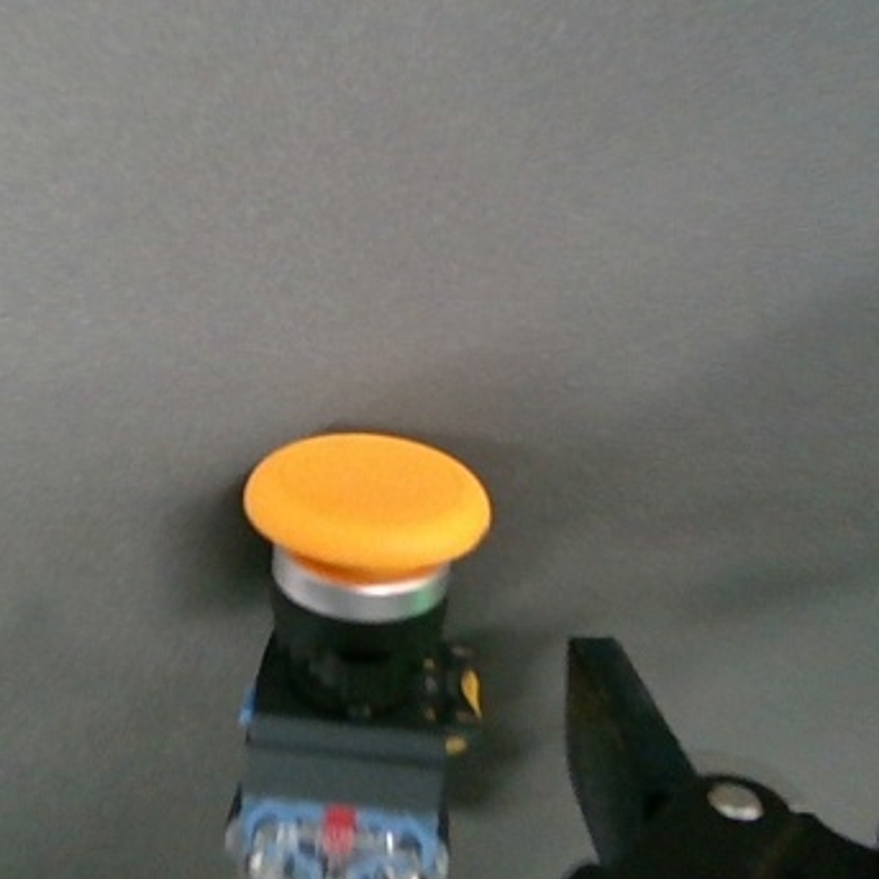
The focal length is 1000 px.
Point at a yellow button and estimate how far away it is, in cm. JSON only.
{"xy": [370, 506], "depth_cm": 15.4}
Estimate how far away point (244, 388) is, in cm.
17.8
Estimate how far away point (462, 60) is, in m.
0.16
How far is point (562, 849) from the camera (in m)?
0.19
